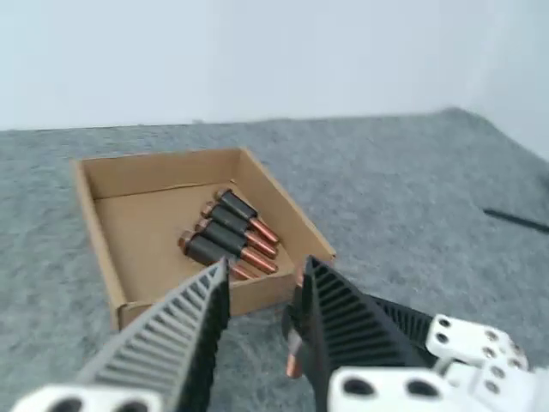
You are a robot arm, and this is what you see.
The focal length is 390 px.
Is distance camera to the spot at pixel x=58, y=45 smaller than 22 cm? no
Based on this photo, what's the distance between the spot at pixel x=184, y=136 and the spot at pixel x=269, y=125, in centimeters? Looks like 14.3 cm.
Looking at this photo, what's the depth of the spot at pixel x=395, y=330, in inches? The camera is 3.5 in from the spot at pixel x=395, y=330.
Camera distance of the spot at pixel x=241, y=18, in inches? The spot at pixel x=241, y=18 sits about 21.1 in away.
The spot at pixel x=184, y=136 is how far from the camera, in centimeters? Roughly 53.9 cm from the viewpoint.
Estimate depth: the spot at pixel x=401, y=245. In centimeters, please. That's 43.9 cm.
